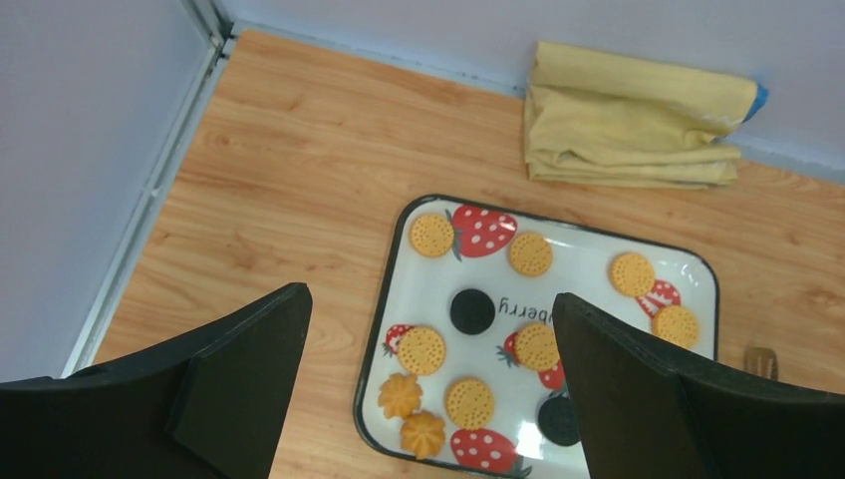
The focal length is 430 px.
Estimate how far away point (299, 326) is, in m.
0.139
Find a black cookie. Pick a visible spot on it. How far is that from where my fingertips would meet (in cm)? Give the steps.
Where the fingertips would meet: at (427, 297), depth ~ 14.9 cm
Black cookie: at (473, 308), depth ~ 44.5 cm
Forward = object depth - fingertip depth = 44.5 - 14.9 = 29.6 cm
Right of the fingertips ~ 4.6 cm
Down from the fingertips ~ 4.8 cm
Straight-line distance = sqrt(forward**2 + right**2 + down**2) = sqrt(29.6**2 + 4.6**2 + 4.8**2) = 30.3 cm
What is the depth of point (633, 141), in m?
0.491
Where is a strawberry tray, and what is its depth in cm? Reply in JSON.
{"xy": [505, 449], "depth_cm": 41.7}
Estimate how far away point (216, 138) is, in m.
0.487
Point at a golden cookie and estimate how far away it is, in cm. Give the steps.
Position in the image: (421, 353)
Opposite edges: (422, 326), (422, 374)
Apparent size = 374 - 326 = 48 px
True size ~ 4.7 cm
Depth = focal length * true size / apparent size = 430 * 4.7 / 48 = 42.1 cm
